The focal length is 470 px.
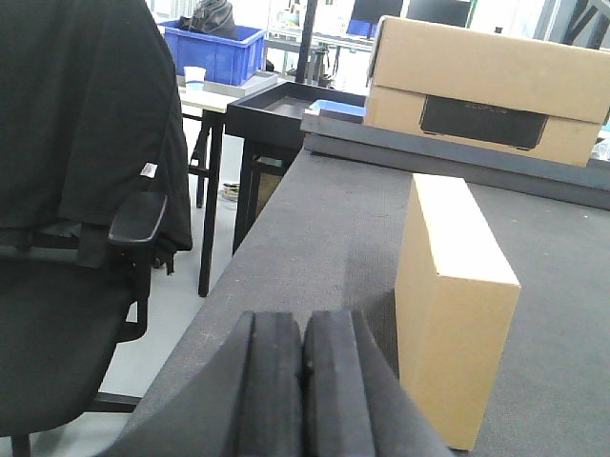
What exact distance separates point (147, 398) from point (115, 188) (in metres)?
0.774

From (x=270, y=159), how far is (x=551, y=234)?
3.517 ft

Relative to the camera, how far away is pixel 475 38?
93.1cm

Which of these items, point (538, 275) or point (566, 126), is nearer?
point (538, 275)

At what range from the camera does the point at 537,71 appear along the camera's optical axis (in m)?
0.942

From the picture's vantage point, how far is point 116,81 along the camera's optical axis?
39.78 inches

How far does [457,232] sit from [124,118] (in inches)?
33.72

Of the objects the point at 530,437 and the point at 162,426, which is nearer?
the point at 162,426

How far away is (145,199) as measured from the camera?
0.983 metres

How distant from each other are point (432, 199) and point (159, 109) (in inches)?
30.57

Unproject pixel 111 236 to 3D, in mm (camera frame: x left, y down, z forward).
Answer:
(326, 52, 833)

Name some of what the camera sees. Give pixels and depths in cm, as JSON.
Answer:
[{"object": "black office chair", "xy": [76, 239], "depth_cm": 112.8}]

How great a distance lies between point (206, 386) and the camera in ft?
0.262

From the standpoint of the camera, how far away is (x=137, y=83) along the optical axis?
1.026 meters

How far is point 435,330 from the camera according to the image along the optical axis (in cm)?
33.1

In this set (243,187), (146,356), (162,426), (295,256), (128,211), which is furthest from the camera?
(243,187)

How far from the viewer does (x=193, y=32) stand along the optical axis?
171.9 cm

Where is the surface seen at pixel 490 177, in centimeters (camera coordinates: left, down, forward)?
(-41.4, -6.3, 100.7)
